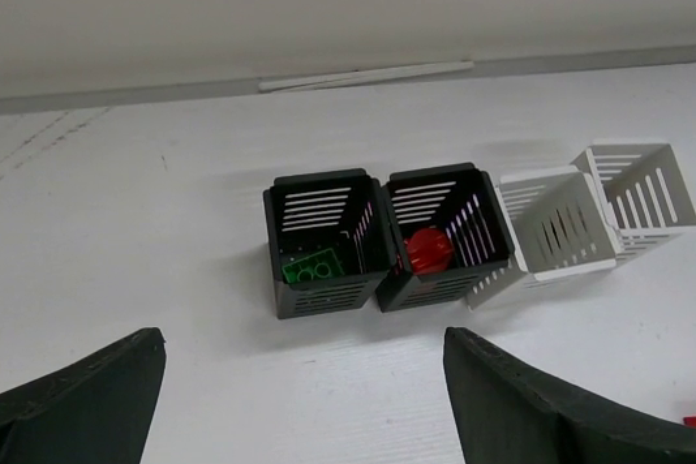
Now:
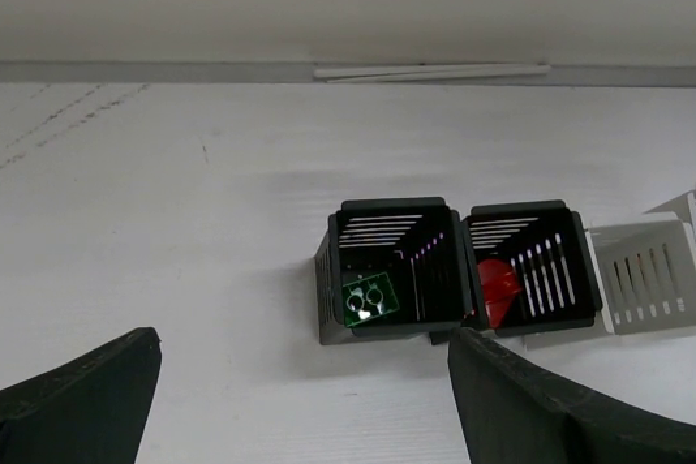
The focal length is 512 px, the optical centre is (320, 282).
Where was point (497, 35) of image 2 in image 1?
[418, 38]
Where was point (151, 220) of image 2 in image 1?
[119, 223]
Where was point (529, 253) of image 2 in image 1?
[458, 219]
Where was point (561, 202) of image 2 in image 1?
[470, 164]
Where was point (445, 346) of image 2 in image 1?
[394, 312]
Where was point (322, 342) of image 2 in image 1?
[279, 316]
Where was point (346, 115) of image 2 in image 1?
[288, 119]
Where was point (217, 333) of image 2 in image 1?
[183, 316]
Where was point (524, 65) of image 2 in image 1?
[448, 63]
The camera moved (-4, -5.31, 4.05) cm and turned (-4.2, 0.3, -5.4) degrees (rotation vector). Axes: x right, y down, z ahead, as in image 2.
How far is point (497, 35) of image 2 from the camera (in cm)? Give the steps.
In image 1: (418, 38)
Lens distortion: small
Without the rotation = (418, 38) rotated by (4.2, -0.3, 5.4) degrees = (444, 1)
Parallax in x = 444 - 497 = -53 px
Pixels from centre = 444 - 320 = 124 px
Depth = (focal length * move right - pixels from centre * move ahead) / parallax = (512 * (-4) - 124 * 4.05) / (-53) = (-2048 - 502.2) / (-53) = -2550.2 / (-53) = 48.1 cm
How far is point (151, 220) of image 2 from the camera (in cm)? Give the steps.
In image 1: (119, 223)
Lens distortion: small
Without the rotation = (119, 223) rotated by (4.2, -0.3, 5.4) degrees = (122, 165)
Parallax in y = 165 - 220 = -55 px
Pixels from centre = 165 - 282 = -117 px
Depth = (focal length * move down - pixels from centre * move ahead) / parallax = (512 * (-5.31) - (-117) * 4.05) / (-55) = (-2718.72 - (-473.85)) / (-55) = -2244.87 / (-55) = 40.8 cm
